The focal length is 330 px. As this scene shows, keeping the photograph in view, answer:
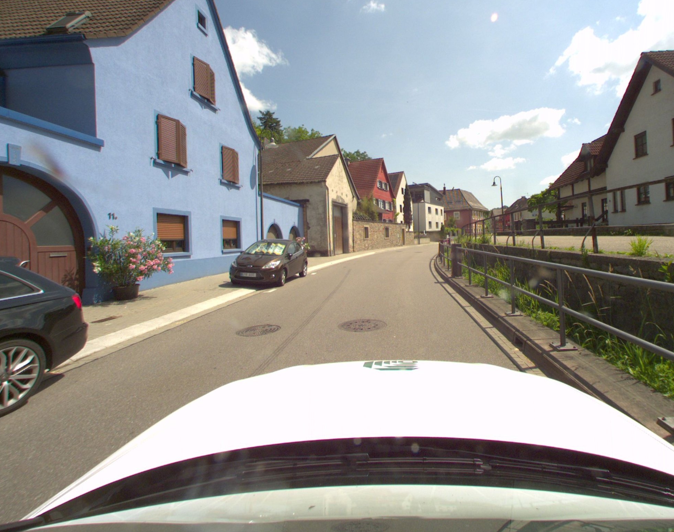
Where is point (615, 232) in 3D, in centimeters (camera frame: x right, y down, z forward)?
(1085, -124, 1150)

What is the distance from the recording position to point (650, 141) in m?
14.8

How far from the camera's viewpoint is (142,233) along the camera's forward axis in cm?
1050

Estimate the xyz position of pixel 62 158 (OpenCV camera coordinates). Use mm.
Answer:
(-6059, -2433, 8348)

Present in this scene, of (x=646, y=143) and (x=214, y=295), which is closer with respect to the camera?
(x=214, y=295)

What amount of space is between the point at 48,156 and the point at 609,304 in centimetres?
1120

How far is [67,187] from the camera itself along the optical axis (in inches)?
335

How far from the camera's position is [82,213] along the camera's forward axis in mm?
8997

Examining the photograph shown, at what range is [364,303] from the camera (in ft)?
25.9

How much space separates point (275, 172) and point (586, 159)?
2364 centimetres

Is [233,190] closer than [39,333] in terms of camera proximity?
No

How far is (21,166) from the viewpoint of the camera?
7.56 metres

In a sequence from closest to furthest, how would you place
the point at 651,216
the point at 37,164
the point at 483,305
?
the point at 483,305 < the point at 37,164 < the point at 651,216

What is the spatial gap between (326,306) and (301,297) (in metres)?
1.48

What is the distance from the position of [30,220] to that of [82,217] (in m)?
1.02

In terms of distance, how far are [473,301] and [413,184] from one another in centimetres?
6149

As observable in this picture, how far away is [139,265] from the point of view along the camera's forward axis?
9.14m

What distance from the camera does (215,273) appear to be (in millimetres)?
14247

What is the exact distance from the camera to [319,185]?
80.9 ft

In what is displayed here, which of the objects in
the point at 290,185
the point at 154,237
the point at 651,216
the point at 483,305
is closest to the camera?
the point at 483,305

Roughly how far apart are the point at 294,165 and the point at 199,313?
72.1 ft

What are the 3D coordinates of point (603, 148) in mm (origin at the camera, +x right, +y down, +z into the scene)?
(16404, -7074, 17888)

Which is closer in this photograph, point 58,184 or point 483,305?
point 483,305
